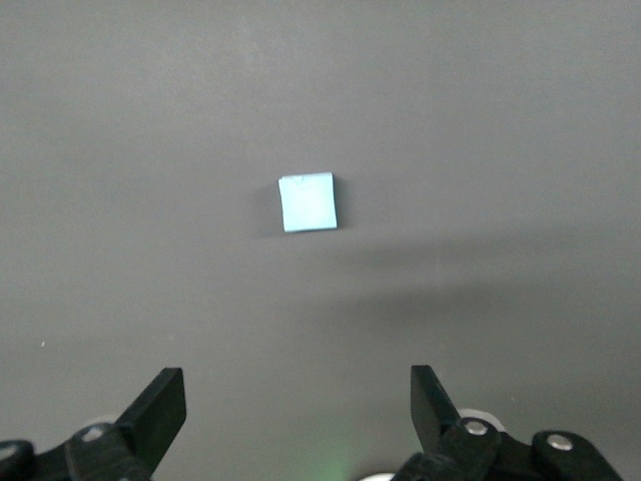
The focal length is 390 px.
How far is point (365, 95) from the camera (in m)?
0.467
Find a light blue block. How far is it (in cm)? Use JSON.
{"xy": [305, 194], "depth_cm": 44.0}
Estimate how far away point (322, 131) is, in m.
0.478
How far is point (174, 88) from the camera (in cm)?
46.7
